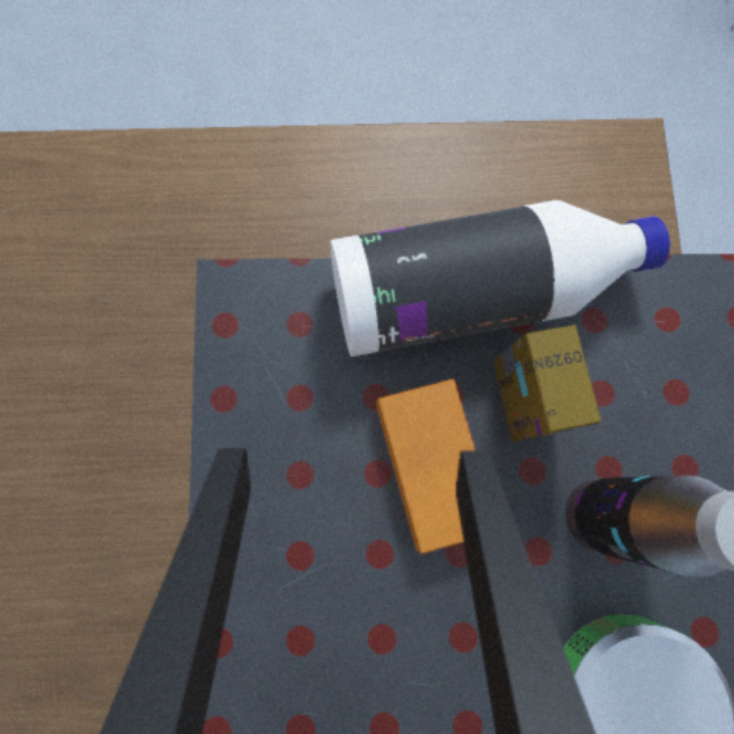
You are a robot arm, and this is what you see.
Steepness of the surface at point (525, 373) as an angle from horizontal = 90°
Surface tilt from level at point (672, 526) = 72°
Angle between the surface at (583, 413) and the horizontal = 0°
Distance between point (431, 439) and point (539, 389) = 6.8 cm
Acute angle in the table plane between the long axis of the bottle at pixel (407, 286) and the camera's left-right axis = 11°
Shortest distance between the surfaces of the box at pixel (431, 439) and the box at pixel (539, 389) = 2.8 cm
